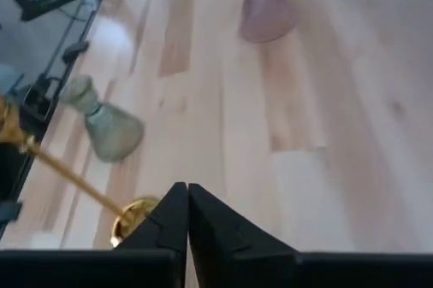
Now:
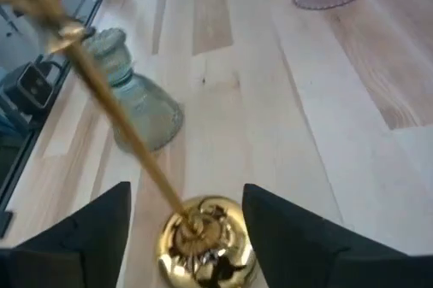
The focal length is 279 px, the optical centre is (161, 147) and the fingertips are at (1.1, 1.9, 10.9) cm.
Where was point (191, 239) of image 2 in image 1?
[130, 226]
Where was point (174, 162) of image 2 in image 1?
[132, 169]
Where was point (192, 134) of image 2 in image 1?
[148, 147]
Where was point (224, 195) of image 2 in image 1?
[155, 195]
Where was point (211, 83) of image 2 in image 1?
[167, 105]
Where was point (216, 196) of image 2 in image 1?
[152, 196]
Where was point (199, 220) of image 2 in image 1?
[134, 213]
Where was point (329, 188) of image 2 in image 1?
[225, 192]
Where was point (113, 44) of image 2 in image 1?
[84, 87]
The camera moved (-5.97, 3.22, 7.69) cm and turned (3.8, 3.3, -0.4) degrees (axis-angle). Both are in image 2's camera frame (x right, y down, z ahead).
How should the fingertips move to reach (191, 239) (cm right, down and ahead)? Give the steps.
Same point in image 1: (130, 226)
Lens distortion: small
With the camera's turn undone = (130, 226) rotated by (-3.8, -3.3, 0.4) degrees = (112, 247)
Disparity in x = 112 - 191 = -79 px
Pixels from centre = 112 - 161 = -49 px
Depth = (focal length * move right - pixels from centre * move ahead) / disparity = (279 * (-5.97) - (-49) * 7.69) / (-79) = (-1665.63 - (-376.81)) / (-79) = -1288.82 / (-79) = 16.3 cm
Right of the camera = (x - centre x) * depth / focal length = (191 - 161) * 16.3 / 279 = 1.8 cm
Down from the camera = (y - centre y) * depth / focal length = (239 - 147) * 16.3 / 279 = 5.4 cm
Offset = (right, down, depth) - fingertips = (1.8, 5.4, 16.3) - (1.1, 1.9, 10.9) = (0.7, 3.5, 5.4) cm
Between the fingers? no
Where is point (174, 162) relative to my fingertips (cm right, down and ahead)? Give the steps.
Same point in image 1: (132, 169)
Lens distortion: small
With the camera's turn undone = (132, 169) rotated by (-3.8, -3.3, 0.4) degrees = (115, 188)
Disparity in x = 115 - 174 = -59 px
Pixels from centre = 115 - 161 = -46 px
Depth = (focal length * move right - pixels from centre * move ahead) / disparity = (279 * (-5.97) - (-46) * 7.69) / (-59) = (-1665.63 - (-353.74)) / (-59) = -1311.89 / (-59) = 22.2 cm
Right of the camera = (x - centre x) * depth / focal length = (174 - 161) * 22.2 / 279 = 1.0 cm
Down from the camera = (y - centre y) * depth / focal length = (162 - 147) * 22.2 / 279 = 1.2 cm
Offset = (right, down, depth) - fingertips = (1.0, 1.2, 22.2) - (1.1, 1.9, 10.9) = (-0.1, -0.7, 11.3) cm
Between the fingers? no
